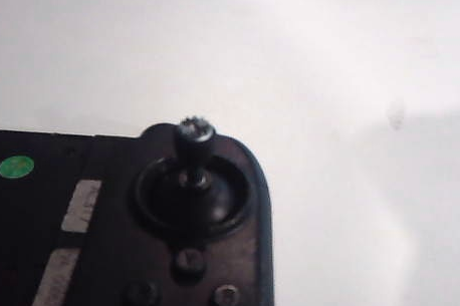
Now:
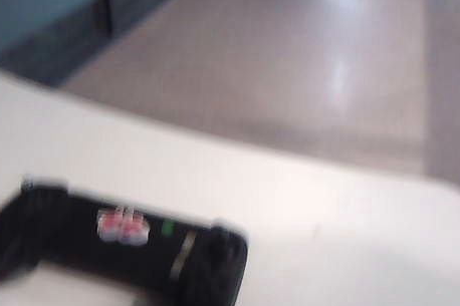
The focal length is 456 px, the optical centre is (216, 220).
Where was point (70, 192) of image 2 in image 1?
out of view
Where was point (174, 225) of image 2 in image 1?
[35, 148]
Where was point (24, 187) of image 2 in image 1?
out of view
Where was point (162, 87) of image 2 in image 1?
out of view
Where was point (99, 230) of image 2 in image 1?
out of view
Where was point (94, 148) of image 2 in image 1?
out of view
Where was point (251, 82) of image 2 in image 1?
out of view
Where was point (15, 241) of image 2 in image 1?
out of view
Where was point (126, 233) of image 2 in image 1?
out of view
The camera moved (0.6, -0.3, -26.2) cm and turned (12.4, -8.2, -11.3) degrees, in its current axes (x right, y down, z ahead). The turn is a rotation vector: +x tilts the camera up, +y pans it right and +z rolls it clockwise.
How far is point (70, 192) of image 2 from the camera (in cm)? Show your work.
In image 1: out of view, so can't triangulate
Depth by eye ≈ 42.6 cm
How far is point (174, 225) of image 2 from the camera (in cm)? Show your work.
In image 1: (35, 148)
Lens distortion: small
With the camera's turn undone = (35, 148) rotated by (-12.4, 8.2, 11.3) degrees = (116, 222)
Shift in x = 116 − 174 = -58 px
Pixels from centre = 116 − 216 = -100 px
Depth = (focal length × move right − pixels from centre × move ahead) / shift = (456 × 0.6 − (-100) × (-26.2)) / (-58) = (273.6 − 2620) / (-58) = -2346.4 / (-58) = 40.5 cm
